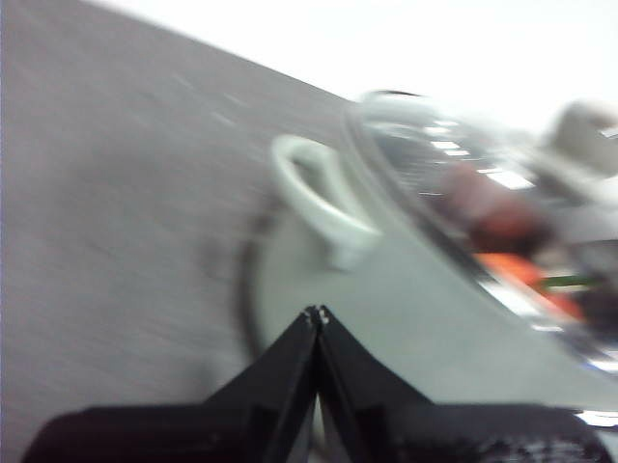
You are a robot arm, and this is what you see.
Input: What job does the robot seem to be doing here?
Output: Perhaps reaching toward a pale container; it's unclear
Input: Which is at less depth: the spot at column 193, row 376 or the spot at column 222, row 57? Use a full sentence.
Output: Comparing the spot at column 193, row 376 and the spot at column 222, row 57, the smaller distance from the camera belongs to the spot at column 193, row 376.
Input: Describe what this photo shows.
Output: A blurry, tilted view shows a pale pot-like container with a side handle and a clear, shiny rim or lid, sitting on a dark grey surface. Some reddish and orange items can be seen in or behind the clear part. Black gripper parts show along the bottom edge.
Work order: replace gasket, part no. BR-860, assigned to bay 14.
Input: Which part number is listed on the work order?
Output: The part number listed is BR-860.
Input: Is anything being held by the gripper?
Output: Nothing that can be clearly seen
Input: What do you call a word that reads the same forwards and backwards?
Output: A word that reads the same in both directions is called a palindrome.
